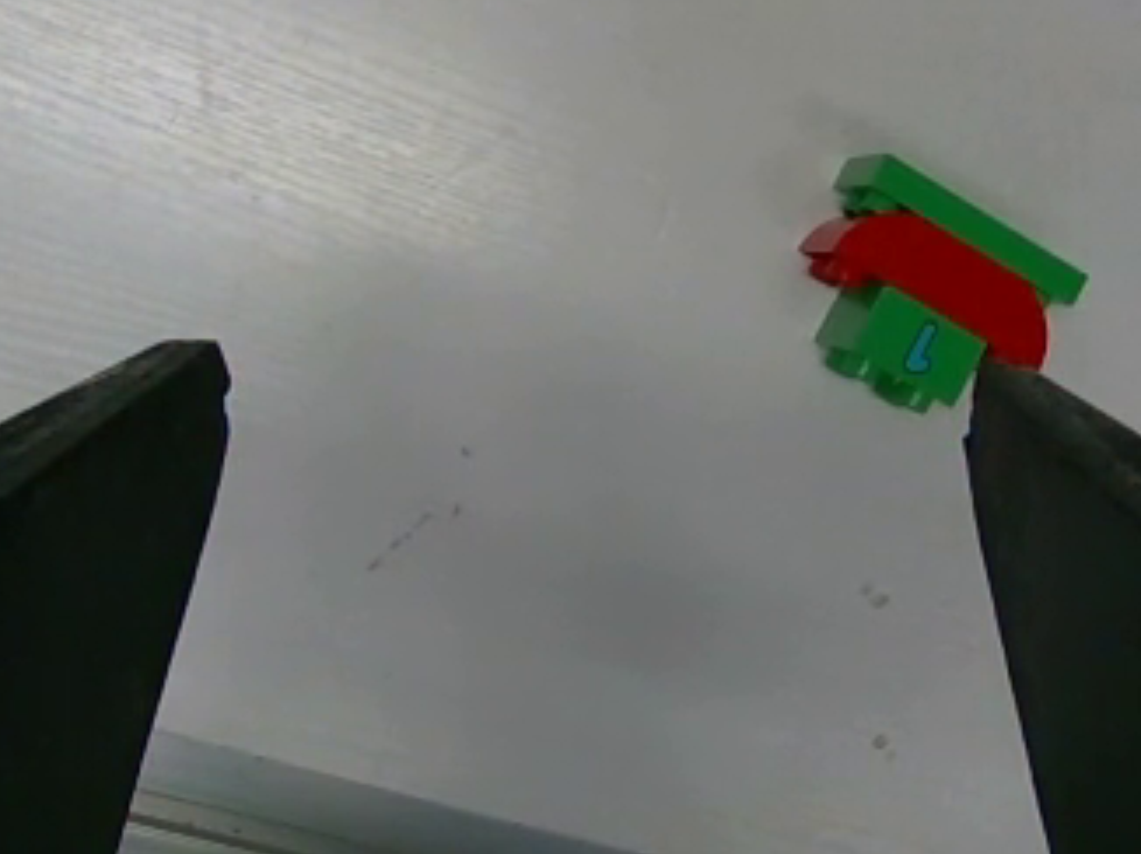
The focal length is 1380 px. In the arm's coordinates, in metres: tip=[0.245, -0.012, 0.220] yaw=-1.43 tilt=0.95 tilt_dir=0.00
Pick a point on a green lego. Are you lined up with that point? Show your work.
Green lego: pixel (873, 183)
Spot straight below the gripper: (461, 339)
Offset right in the picture ~ 0.100 m
Offset up in the picture ~ 0.040 m
Picture right, in the arm's axes = (cos(yaw), sin(yaw)) = (cos(-1.43), sin(-1.43)) = (0.140, -0.990)
Picture up, in the arm's axes = (-sin(yaw), cos(yaw)) = (0.990, 0.140)
Move = offset right * picture right + offset up * picture up = 0.100 * (0.140, -0.990) + 0.040 * (0.990, 0.140) = (0.054, -0.093) m
Goal = tip + move = (0.245, -0.012) + (0.054, -0.093) = (0.299, -0.105) m
Distance to move = sqrt(0.054**2 + (-0.093)**2) = 0.108 m
Lined up (within 0.02 m)? 0.108 >= 0.02, so no
